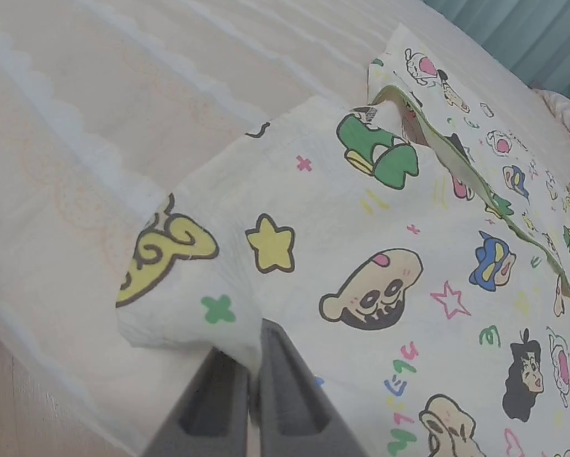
* **the surface at (x=221, y=41) z-depth:** 17.5 centimeters.
* **sensor-to-surface at (x=484, y=284) distance:** 15.3 centimeters.
* **spatial distance the surface at (x=205, y=100) to the surface at (x=45, y=211):** 9.8 centimeters.
* **distance from the surface at (x=221, y=41) to the surface at (x=453, y=162):** 19.8 centimeters.
* **the surface at (x=45, y=211) z-depth:** 8.7 centimeters.
* **the surface at (x=447, y=394) to the surface at (x=484, y=284) straight line:** 7.0 centimeters.
* **less depth (the surface at (x=205, y=100) vs the surface at (x=480, y=78)):** The surface at (x=205, y=100).
